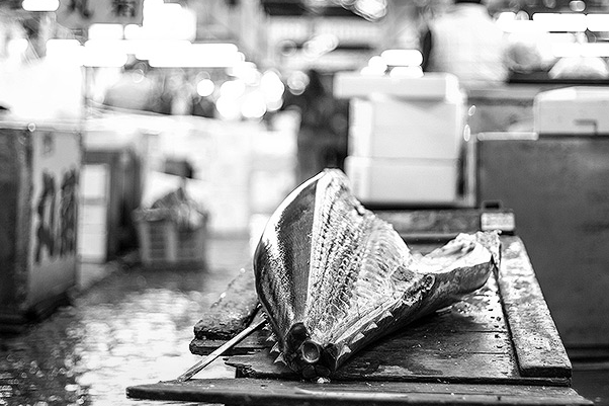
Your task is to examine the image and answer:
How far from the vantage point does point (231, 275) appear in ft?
32.6

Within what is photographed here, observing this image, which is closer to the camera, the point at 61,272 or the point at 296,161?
the point at 61,272

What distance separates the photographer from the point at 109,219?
11.0 metres

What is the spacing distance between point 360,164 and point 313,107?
645 centimetres

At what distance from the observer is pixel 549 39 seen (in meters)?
12.0

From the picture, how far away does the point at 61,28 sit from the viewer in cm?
1079

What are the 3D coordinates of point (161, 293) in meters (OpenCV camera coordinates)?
(-1.38, 0.87, 8.55)

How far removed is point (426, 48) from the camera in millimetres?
7713

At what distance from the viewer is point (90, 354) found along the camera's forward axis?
5.86 m

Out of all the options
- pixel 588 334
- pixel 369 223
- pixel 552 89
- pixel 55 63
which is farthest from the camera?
pixel 55 63

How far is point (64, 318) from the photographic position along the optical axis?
23.7 feet

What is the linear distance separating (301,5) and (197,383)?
90.5ft

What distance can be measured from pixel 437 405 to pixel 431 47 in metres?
5.93

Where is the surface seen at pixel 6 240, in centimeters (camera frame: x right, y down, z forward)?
(-219, 27, 652)

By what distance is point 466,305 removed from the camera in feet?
10.2

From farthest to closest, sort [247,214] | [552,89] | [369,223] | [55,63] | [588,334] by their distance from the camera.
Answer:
[247,214] > [55,63] > [552,89] > [588,334] > [369,223]

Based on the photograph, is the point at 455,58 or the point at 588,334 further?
the point at 455,58

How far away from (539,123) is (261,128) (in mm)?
11989

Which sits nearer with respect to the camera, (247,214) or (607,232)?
(607,232)

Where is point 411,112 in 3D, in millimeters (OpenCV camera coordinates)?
(708, -597, 5767)

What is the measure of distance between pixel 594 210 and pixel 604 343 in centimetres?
89

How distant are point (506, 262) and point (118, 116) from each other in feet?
34.4

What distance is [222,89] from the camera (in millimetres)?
23667
